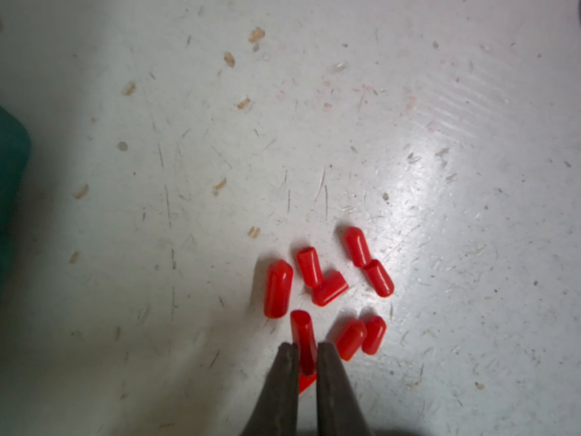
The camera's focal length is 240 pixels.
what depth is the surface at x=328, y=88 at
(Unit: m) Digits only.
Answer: 0.105
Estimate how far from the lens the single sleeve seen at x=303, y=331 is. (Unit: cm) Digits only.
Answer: 11.1
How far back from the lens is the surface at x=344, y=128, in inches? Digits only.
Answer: 4.3
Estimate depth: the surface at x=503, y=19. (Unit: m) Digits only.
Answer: 0.109
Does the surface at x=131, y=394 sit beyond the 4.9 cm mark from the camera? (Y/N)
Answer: Y
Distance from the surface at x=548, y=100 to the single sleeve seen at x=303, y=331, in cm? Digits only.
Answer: 16.8
